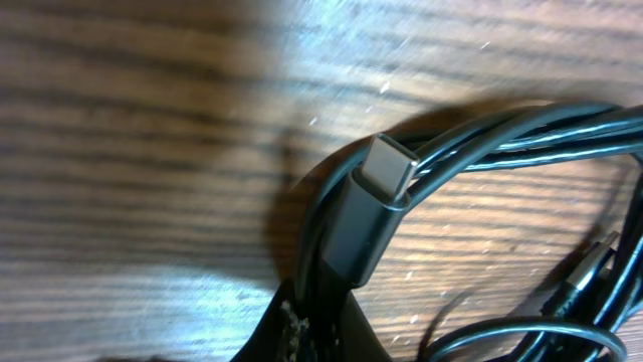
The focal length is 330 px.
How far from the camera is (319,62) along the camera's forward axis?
74mm

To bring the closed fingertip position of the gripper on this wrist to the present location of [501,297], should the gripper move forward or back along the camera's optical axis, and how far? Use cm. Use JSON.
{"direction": "forward", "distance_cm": 3.7}

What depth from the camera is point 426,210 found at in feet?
0.332

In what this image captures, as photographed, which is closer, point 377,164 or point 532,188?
point 377,164

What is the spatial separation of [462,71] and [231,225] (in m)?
0.073

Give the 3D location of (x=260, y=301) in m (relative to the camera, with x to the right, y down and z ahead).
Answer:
(-0.019, 0.036, 0.098)

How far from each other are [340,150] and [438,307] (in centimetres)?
7.8

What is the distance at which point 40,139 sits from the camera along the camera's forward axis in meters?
0.066

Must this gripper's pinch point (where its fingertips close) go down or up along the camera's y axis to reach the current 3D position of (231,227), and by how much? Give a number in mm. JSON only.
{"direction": "up", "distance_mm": 22}

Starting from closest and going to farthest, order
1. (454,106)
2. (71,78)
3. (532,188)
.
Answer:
(71,78), (454,106), (532,188)

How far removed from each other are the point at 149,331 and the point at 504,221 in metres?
0.119

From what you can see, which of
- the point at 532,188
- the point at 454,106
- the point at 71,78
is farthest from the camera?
the point at 532,188

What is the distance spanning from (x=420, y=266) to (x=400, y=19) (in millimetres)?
77

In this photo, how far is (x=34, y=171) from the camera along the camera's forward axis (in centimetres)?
6.8

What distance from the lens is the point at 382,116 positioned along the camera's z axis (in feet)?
0.275

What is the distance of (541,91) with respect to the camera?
3.72 inches

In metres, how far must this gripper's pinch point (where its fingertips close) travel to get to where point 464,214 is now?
0.054

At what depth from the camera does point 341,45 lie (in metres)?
0.074

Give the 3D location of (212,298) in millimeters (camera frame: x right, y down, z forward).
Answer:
(-31, 33, 93)

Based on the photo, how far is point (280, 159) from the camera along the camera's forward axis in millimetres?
81

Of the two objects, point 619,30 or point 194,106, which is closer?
point 194,106

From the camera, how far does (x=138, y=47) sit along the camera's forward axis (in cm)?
6.3

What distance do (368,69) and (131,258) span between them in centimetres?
7.5

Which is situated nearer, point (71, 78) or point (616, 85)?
point (71, 78)

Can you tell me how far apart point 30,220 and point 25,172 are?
0.46 inches

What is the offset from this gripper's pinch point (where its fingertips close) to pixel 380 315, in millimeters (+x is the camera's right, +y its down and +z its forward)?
(22, 14, 21)

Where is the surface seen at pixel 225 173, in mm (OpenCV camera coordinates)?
(-23, -2, 79)
